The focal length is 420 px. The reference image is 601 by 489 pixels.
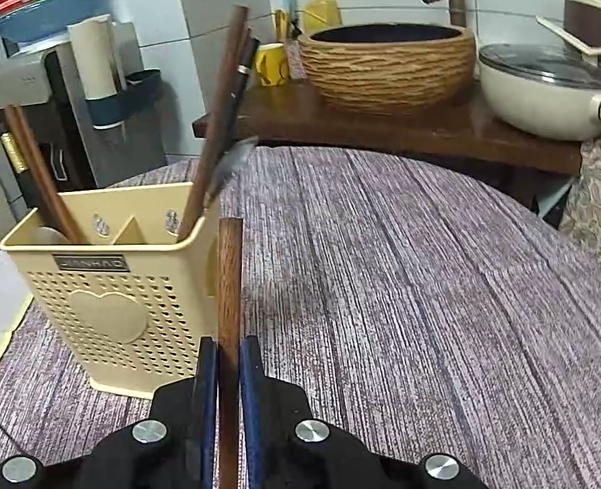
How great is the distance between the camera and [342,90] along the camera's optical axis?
76.2cm

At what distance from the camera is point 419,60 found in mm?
675

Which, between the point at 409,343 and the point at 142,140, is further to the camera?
the point at 142,140

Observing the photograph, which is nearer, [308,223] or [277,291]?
[277,291]

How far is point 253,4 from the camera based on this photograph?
1019 mm

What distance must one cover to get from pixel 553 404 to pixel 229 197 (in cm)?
45.9

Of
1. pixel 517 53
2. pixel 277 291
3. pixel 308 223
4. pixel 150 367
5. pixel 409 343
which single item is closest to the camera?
pixel 150 367

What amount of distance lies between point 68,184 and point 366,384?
0.853m

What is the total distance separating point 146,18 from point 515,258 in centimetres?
89.9

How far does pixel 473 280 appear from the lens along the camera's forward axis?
386mm

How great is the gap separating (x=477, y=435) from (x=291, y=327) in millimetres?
181

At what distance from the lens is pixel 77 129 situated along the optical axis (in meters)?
0.781

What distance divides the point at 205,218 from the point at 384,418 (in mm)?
187

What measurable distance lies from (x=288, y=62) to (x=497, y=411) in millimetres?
1002

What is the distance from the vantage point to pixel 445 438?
26.0 centimetres

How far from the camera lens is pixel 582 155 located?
596 millimetres

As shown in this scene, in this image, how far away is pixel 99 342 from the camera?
0.275 meters

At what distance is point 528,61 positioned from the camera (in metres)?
0.609

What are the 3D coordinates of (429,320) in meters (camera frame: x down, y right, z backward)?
(0.065, 0.114, -0.354)

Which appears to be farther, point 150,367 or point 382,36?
point 382,36

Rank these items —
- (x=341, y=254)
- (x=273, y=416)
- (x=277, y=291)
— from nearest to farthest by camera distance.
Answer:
(x=273, y=416)
(x=277, y=291)
(x=341, y=254)

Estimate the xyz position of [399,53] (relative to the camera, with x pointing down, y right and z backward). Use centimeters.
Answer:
(-32.7, 18.2, -67.1)

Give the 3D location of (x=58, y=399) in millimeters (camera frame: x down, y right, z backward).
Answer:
(136, -203, -302)
